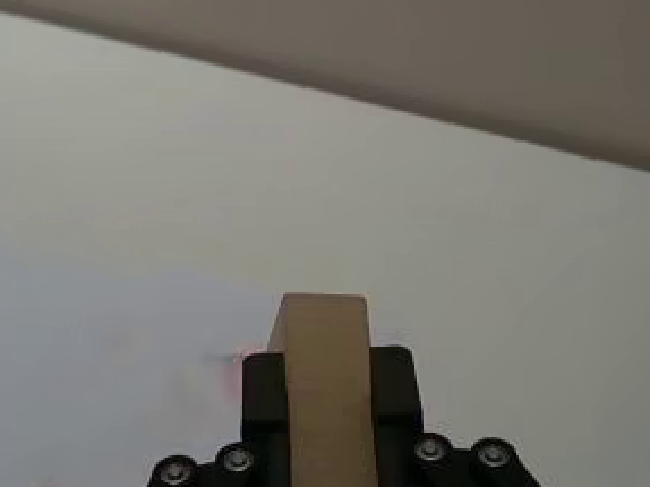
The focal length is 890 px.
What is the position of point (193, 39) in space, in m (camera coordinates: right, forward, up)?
(-0.070, 0.464, 0.108)

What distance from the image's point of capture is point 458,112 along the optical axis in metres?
0.448

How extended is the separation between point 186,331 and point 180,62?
16.9cm

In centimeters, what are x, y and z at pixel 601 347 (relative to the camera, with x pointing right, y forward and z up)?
(11.1, 36.7, -4.1)

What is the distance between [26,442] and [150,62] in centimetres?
21.5

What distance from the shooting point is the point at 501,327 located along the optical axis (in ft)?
1.211

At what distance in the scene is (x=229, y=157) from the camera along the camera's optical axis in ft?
1.371

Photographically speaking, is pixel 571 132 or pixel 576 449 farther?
pixel 571 132

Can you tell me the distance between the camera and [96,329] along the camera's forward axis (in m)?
0.354

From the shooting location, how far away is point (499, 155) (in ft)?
1.423

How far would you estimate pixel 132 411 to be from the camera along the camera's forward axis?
33.4cm

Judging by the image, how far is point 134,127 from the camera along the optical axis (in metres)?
0.424

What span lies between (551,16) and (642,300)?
0.132 meters

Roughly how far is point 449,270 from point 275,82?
14.3 centimetres

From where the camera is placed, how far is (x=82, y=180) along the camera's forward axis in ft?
1.312

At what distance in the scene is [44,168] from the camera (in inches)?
15.80

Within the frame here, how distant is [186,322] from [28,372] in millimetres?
62

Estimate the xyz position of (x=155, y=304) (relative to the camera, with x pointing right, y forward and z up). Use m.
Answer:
(-0.069, 0.364, -0.024)

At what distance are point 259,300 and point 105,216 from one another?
80mm
